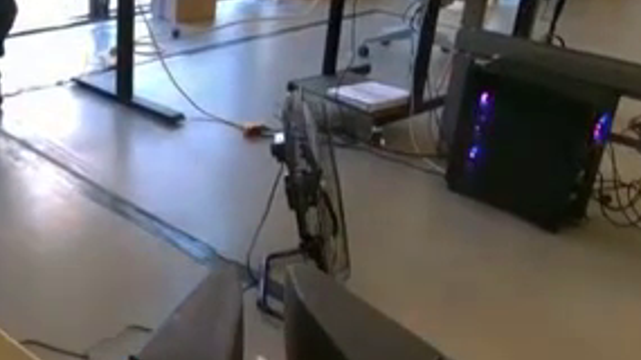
the spot at 363,289 depth from viewpoint:
219 cm
sensor-to-spot at 435,158 distance:
320 cm
foreground pick, the spot at 381,127 vs the spot at 91,255:
The spot at 91,255
